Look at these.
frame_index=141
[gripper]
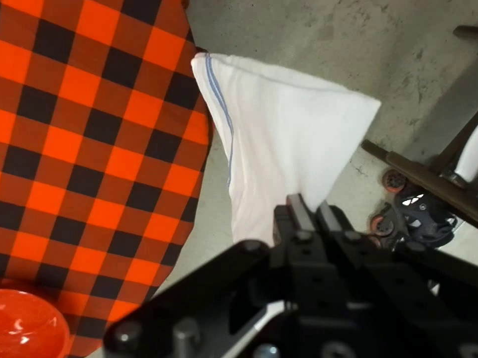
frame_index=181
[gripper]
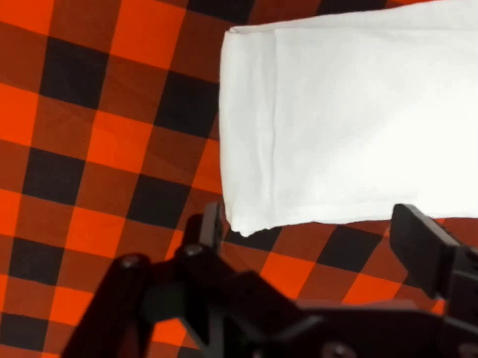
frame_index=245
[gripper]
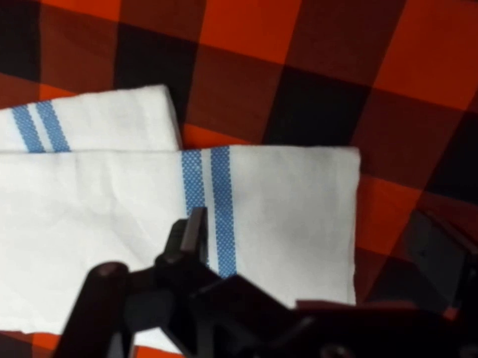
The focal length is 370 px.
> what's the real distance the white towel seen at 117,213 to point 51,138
55 mm
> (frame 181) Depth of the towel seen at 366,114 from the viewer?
259 mm
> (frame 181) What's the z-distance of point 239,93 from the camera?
244 mm
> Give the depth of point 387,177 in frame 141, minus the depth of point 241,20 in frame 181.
1170 mm
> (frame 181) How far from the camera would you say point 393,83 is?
251 mm
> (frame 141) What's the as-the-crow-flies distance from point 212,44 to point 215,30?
45 mm
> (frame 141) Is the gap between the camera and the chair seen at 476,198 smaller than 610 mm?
nope
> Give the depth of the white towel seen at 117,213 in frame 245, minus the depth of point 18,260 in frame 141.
-313 mm
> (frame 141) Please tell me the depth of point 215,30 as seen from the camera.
1169 mm
